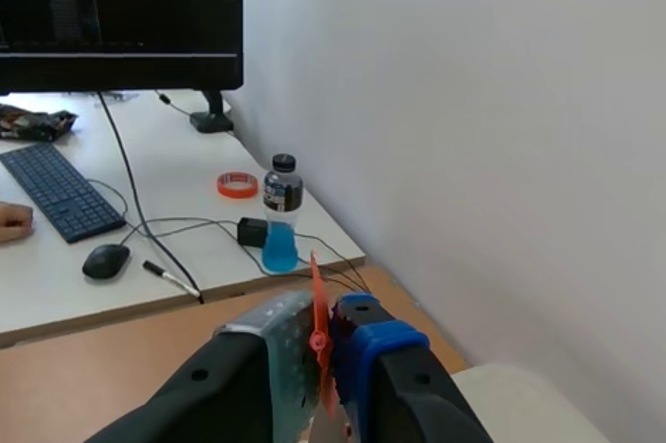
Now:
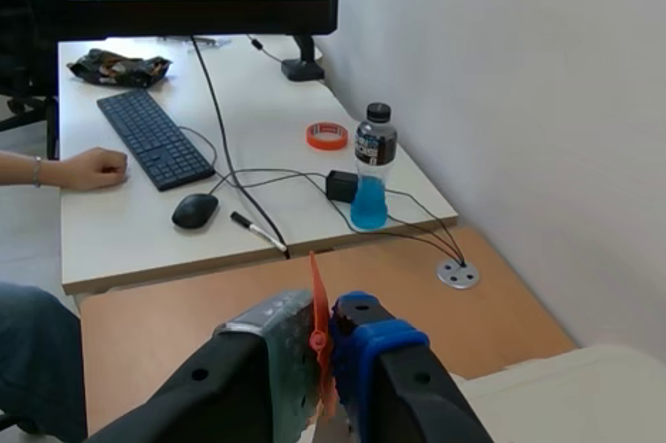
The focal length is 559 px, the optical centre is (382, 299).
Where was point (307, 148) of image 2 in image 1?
[218, 197]
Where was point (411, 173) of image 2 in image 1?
[318, 218]
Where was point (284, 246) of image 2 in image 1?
[198, 292]
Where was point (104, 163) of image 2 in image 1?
[8, 217]
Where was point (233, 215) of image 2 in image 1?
[145, 263]
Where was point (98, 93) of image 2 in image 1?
[0, 147]
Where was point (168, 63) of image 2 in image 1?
[74, 117]
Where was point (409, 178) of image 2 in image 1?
[317, 222]
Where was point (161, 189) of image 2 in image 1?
[70, 241]
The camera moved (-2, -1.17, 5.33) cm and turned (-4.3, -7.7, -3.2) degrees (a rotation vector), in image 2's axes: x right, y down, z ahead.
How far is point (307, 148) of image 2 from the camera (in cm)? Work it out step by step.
Match in image 1: (218, 197)
Lens distortion: small
Corrected for the turn = (218, 197) rotated by (4.3, 7.7, 3.2) degrees = (302, 150)
Shift in x = 302 − 307 = -5 px, too small to triangulate
Depth by eye ≈ 119.4 cm
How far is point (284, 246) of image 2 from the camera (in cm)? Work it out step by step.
Match in image 1: (198, 292)
Lens distortion: small
Corrected for the turn = (198, 292) rotated by (4.3, 7.7, 3.2) degrees = (279, 243)
Shift in x = 279 − 284 = -5 px, too small to triangulate
Depth by eye ≈ 95.1 cm
